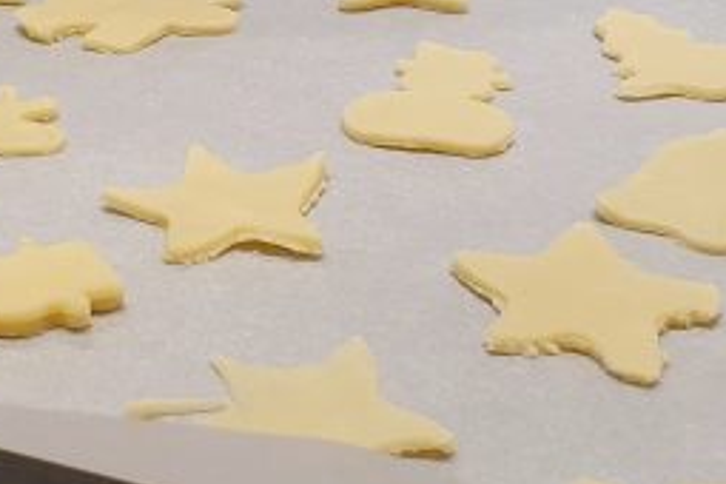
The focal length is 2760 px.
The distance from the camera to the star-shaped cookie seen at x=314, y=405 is 83 cm.
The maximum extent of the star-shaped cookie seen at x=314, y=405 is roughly 10 cm.
